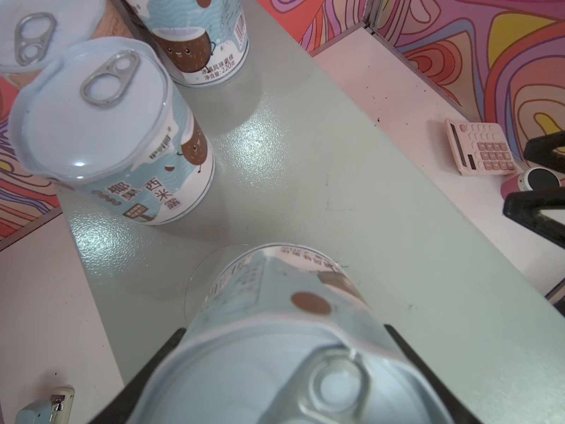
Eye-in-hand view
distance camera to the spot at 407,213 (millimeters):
147
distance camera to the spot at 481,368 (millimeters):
122
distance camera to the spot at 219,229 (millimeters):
152
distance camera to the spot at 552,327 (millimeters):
125
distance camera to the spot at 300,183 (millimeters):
157
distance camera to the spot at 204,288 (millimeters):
141
